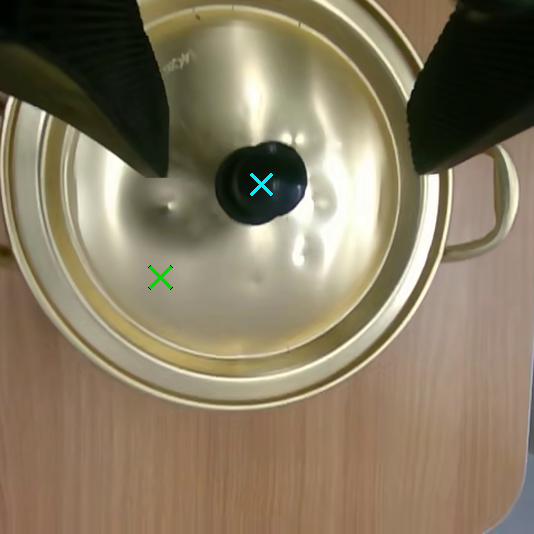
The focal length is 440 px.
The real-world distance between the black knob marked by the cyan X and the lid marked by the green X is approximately 0.05 m.
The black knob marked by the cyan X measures 0.03 m across.
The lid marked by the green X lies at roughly 0.16 m from the camera.
